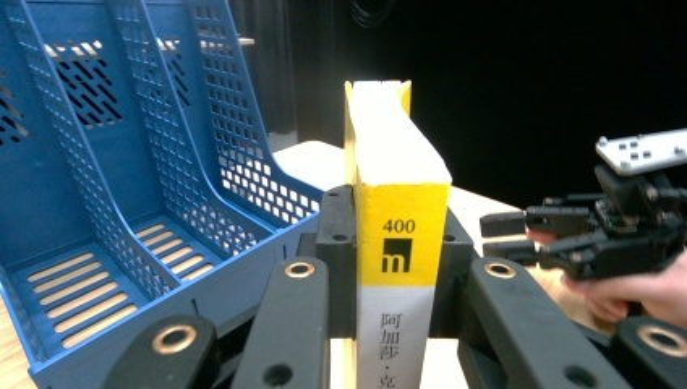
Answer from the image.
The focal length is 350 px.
At what distance from the camera does the spot at (216, 239) appear, in m? -> approx. 0.386 m
Which of the spot at (422, 318) and the spot at (188, 172) is at the greater distance from the camera? -> the spot at (188, 172)
Please report the distance between the lens and the spot at (509, 153). Answer in m. -> approx. 1.027 m
Roughly how far is the spot at (383, 65) from the spot at (216, 239) in the actual scene, in m? -> approx. 1.207 m
Estimate the distance that separates the spot at (509, 153) and the spot at (428, 354). Answer in m. -> approx. 0.876 m
